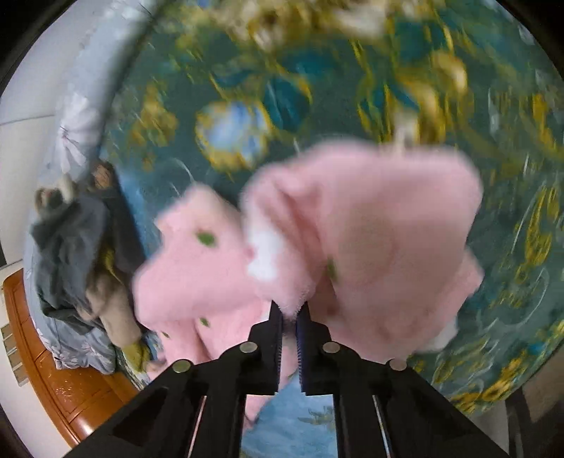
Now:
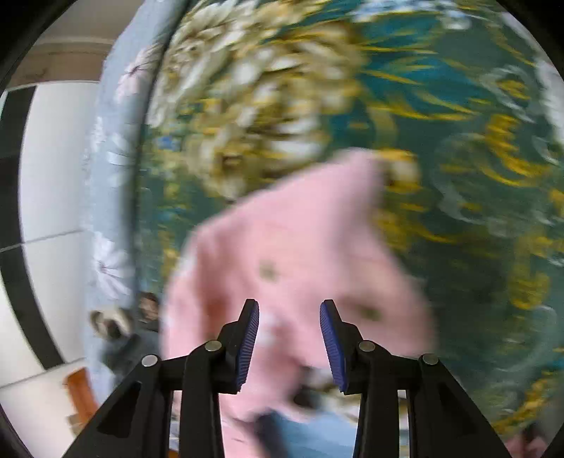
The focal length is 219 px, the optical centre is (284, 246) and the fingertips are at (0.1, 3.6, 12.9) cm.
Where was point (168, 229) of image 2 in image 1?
[160, 82]
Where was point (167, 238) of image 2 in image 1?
[155, 91]
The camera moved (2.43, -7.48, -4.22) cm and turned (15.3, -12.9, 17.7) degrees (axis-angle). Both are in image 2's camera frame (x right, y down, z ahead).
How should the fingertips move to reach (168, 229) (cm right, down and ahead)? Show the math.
Same point in image 1: (160, 82)
Lens distortion: too large to triangulate
Estimated depth ≈ 30.1 cm
Right of the camera ≈ -17.9 cm
Down from the camera ≈ -2.5 cm
Offset = (right, down, depth) - fingertips = (-17.9, -2.5, 30.1) - (0.1, 3.6, 12.9) = (-18.0, -6.1, 17.2) cm
Between the fingers? no
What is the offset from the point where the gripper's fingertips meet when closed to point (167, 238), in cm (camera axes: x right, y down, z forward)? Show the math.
Same point in image 1: (155, 91)
Lens distortion: too large to triangulate
Estimated depth ≈ 30.7 cm
Right of the camera ≈ -18.3 cm
Down from the camera ≈ -1.2 cm
Offset = (right, down, depth) - fingertips = (-18.3, -1.2, 30.7) - (0.1, 3.6, 12.9) = (-18.4, -4.8, 17.8) cm
Between the fingers? no
